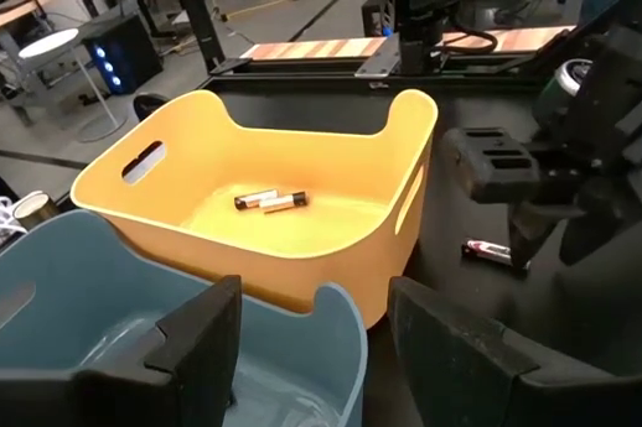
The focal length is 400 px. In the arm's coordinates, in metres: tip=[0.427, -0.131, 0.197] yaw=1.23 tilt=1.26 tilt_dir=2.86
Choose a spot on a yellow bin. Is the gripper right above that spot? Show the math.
Yellow bin: at (162, 185)
Where the gripper would land: (341, 417)
Offset right in the image ≈ -0.148 m
Offset up in the image ≈ 0.268 m
Image right, in the arm's axes = (cos(yaw), sin(yaw)) = (cos(1.23), sin(1.23)) = (0.334, 0.942)
Image up, in the arm's axes = (-sin(yaw), cos(yaw)) = (-0.942, 0.334)
Move = offset right × image right + offset up × image up = -0.148 × (0.334, 0.942) + 0.268 × (-0.942, 0.334) = (-0.302, -0.050) m
Target = tip + move = (0.427, -0.131) + (-0.302, -0.050) = (0.125, -0.181) m
Distance to move = √((-0.302)² + (-0.050)²) = 0.306 m
Lined up (within 0.02 m)? 0.306 ≥ 0.02, so no
